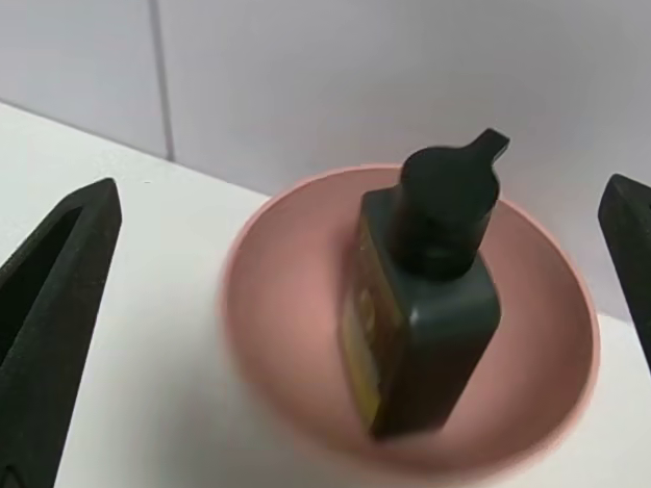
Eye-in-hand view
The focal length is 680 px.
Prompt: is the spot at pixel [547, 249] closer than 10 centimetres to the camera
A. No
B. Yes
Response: A

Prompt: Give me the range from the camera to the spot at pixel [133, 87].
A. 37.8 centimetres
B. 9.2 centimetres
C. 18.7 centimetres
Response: A

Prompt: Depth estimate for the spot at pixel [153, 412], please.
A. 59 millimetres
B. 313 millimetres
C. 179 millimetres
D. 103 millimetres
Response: B

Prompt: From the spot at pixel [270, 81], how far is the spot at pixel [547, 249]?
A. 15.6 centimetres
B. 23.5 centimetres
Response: A

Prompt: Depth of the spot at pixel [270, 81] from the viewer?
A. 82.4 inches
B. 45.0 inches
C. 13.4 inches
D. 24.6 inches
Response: C

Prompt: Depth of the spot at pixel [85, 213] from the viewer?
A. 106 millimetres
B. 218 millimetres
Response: A

